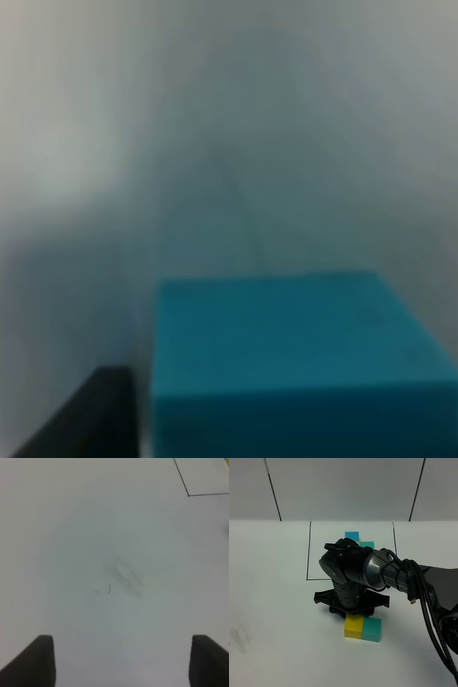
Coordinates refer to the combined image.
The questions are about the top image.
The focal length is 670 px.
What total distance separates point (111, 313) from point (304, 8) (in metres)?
0.061

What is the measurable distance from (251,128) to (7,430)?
69mm

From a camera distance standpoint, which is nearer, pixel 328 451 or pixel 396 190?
pixel 328 451

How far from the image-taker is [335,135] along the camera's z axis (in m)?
0.113

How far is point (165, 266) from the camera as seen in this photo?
0.118 metres

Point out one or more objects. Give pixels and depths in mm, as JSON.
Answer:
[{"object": "blue cube", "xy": [302, 373], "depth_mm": 91}]

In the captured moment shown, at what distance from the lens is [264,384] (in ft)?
0.289

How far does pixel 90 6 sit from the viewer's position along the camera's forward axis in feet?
0.345

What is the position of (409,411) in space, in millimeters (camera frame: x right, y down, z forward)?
(24, 24, 90)

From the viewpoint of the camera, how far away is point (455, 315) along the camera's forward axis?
12.4 centimetres

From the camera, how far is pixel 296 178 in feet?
0.377

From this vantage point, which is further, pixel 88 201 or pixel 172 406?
pixel 88 201

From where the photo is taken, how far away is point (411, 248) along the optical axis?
0.120 m

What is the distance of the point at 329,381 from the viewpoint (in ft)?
0.290

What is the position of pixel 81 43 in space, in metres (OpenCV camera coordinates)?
(-0.023, -0.029, 0.107)

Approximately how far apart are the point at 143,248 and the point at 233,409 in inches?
1.51

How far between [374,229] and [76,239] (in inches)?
2.03
